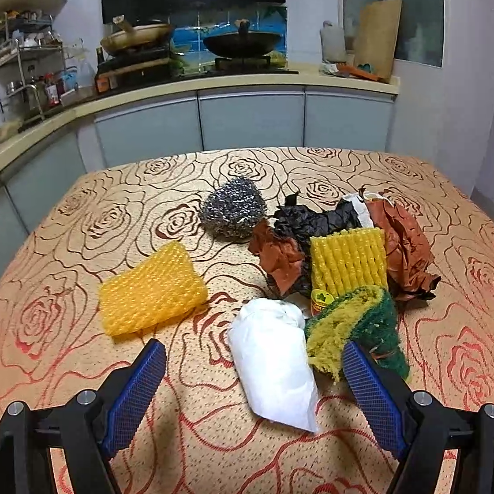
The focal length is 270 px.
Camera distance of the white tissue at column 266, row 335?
About 13.1 centimeters.
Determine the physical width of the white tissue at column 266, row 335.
About 3.5 centimeters.
